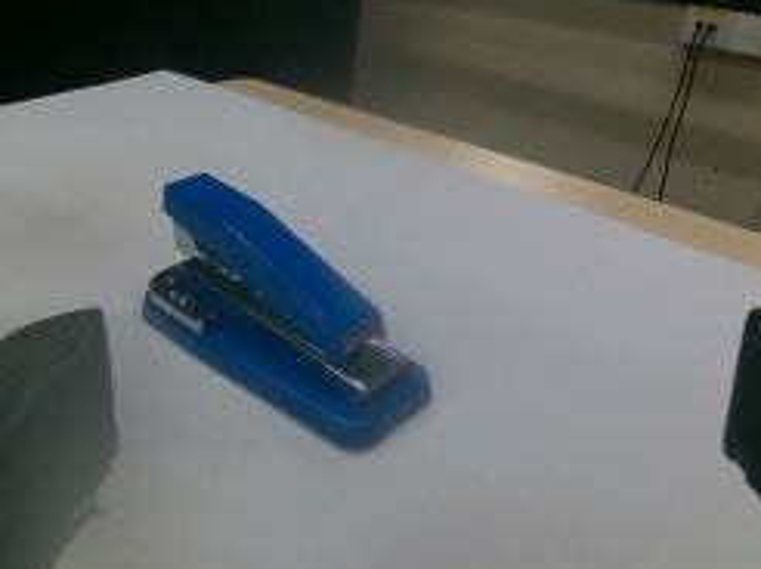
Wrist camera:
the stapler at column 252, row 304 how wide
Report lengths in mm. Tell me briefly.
58 millimeters or so.

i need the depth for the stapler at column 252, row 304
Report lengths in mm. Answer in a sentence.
The depth is 273 millimeters.

